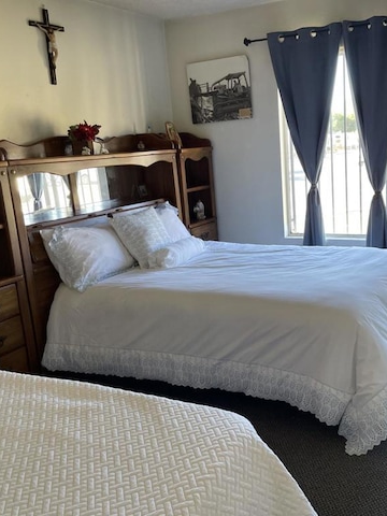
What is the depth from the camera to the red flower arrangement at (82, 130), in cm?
351.0
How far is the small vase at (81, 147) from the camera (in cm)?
352.7
